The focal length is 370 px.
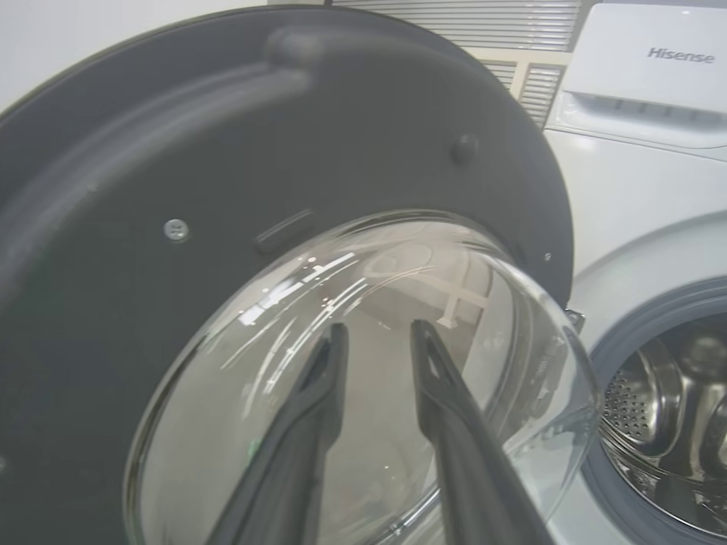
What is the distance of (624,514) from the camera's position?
382 millimetres

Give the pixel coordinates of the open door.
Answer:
(93, 227)

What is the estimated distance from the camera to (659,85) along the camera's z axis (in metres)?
0.308

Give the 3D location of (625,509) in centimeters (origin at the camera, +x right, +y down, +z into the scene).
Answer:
(28.1, 25.6, 38.0)

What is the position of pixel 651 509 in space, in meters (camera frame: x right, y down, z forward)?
(0.301, 0.249, 0.367)

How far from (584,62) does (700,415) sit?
390 mm

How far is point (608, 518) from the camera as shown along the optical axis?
393mm

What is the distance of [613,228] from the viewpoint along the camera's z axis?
0.344 meters

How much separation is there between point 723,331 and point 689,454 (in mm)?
152

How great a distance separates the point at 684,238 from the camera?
31.4 centimetres

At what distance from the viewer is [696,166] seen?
297 mm

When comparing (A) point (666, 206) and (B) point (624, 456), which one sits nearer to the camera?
(A) point (666, 206)

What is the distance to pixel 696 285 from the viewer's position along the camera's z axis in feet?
1.022

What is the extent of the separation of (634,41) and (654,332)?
274mm

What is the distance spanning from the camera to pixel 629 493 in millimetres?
377

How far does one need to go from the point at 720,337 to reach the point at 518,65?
0.346 m
